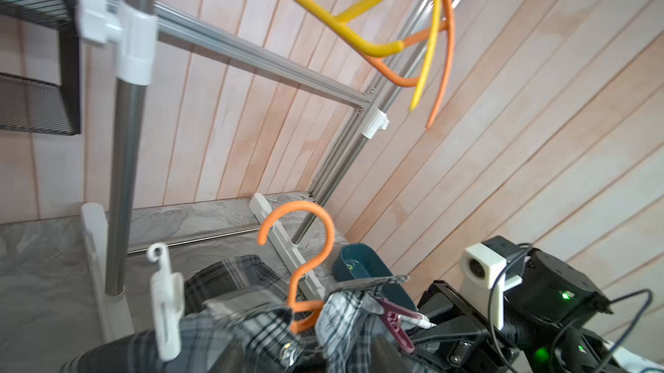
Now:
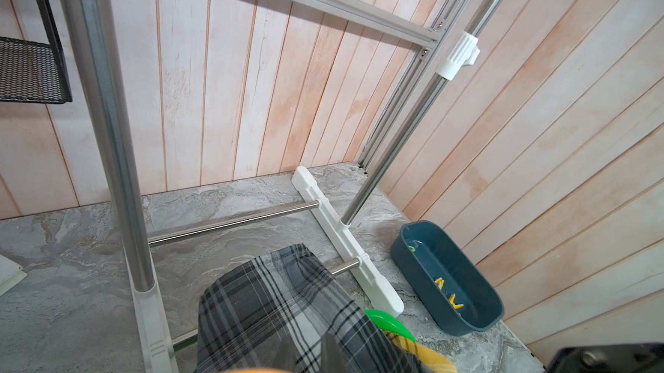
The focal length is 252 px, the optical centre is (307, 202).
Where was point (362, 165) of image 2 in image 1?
[311, 194]
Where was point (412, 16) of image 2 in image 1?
[351, 82]
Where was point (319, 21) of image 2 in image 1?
[278, 80]
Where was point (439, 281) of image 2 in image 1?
hidden
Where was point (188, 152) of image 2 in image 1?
[155, 175]
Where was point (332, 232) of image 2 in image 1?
[283, 251]
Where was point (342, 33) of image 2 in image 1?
[296, 90]
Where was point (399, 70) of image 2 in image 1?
[342, 120]
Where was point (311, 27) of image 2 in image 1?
[272, 83]
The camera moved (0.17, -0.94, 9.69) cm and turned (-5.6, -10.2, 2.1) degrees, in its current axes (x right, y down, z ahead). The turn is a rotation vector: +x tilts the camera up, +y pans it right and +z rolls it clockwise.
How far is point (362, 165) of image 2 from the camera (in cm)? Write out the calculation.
In image 1: (311, 194)
Lens distortion: small
With the camera's turn undone = (311, 194) rotated by (5.6, 10.2, -2.1) degrees = (356, 168)
Shift in x = 356 - 362 = -6 px, too small to triangulate
Depth by eye: about 83.9 cm
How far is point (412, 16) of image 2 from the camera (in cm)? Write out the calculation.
In image 1: (351, 82)
Lens distortion: small, but non-square pixels can throw off triangulation
Depth by eye: about 56.4 cm
